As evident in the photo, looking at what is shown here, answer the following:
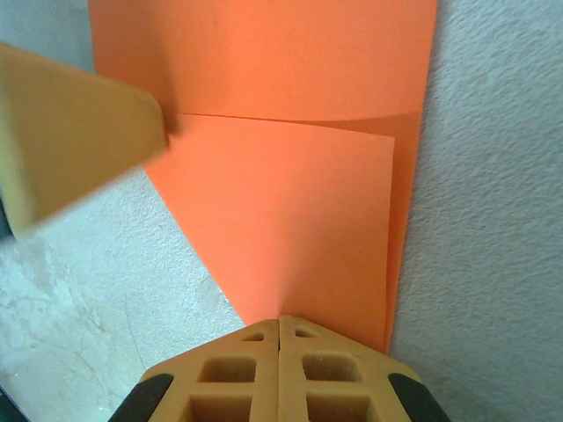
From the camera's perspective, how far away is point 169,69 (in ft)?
0.29

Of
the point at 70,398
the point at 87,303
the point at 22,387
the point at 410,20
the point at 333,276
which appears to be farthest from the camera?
the point at 22,387

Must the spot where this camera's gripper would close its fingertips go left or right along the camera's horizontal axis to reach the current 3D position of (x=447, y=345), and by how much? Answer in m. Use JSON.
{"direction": "right", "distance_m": 0.033}

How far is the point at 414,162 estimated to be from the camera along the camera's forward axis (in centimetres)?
6.3

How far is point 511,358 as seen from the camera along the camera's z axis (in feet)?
0.21

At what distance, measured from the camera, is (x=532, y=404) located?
6.4 cm

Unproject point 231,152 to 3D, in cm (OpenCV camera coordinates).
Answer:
(-1.2, -1.4, 8.5)

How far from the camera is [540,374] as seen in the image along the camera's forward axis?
61mm

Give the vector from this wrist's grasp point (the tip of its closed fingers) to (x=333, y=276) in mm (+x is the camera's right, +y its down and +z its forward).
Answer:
(12, -19, -16)

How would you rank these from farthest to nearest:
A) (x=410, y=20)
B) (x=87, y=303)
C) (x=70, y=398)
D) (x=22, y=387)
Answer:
(x=22, y=387) > (x=70, y=398) > (x=87, y=303) > (x=410, y=20)

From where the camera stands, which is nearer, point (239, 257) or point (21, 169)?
point (21, 169)

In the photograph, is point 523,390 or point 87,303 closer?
point 523,390

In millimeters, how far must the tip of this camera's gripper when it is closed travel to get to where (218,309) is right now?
25

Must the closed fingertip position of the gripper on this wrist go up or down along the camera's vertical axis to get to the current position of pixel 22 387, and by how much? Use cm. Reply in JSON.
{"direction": "down", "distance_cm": 11.6}

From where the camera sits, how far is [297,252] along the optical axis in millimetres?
82

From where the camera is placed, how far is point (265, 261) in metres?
0.09

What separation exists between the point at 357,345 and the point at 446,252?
28 millimetres

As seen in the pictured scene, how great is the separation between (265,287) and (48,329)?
18.7 centimetres

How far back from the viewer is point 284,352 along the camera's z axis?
7.2cm

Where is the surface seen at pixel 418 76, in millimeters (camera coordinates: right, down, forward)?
(23, -22, 58)

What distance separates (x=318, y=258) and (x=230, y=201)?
2.8 cm

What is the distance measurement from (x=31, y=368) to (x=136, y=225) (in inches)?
8.77

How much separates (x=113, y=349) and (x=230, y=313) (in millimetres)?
92

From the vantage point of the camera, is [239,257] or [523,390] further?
[239,257]

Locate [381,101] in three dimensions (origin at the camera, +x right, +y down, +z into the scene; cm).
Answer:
(1.8, -1.9, 6.2)

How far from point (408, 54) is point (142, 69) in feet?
0.23

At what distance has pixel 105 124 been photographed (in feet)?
0.25
